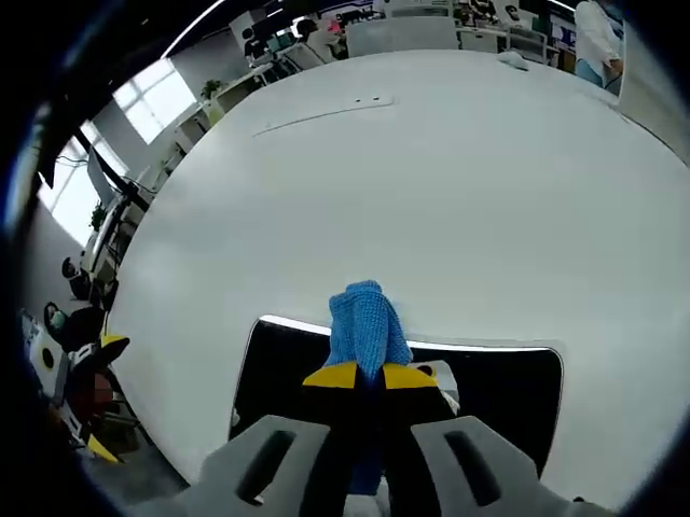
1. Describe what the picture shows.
A gripper with yellow tips holds a blue textured cloth over a dark, shiny-edged flat object on a white table, with an office in the background.
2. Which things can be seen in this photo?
A gripper with yellow tips, a blue cloth, a black panel with a shiny edge, a large white table, windows, plants, office desks and people in the background.
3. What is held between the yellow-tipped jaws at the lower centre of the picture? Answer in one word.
Cloth
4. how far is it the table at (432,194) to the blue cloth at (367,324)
around 0.139 m
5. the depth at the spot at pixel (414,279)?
around 0.157 m
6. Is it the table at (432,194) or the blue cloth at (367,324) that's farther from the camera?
the table
